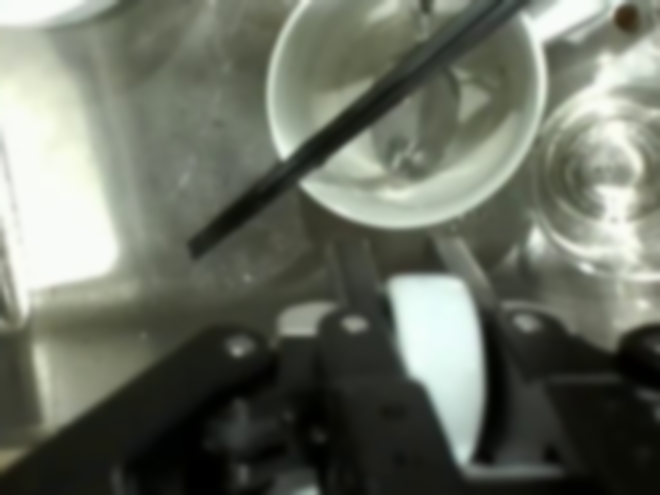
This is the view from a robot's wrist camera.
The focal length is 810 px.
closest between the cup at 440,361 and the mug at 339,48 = the cup
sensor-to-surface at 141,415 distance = 4.2 in
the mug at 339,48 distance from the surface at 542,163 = 4.3 in
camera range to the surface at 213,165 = 16.9 in
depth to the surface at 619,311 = 15.2 in
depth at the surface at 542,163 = 15.1 in
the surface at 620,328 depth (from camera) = 15.1 in
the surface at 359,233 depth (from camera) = 16.3 in
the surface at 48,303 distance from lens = 17.9 in
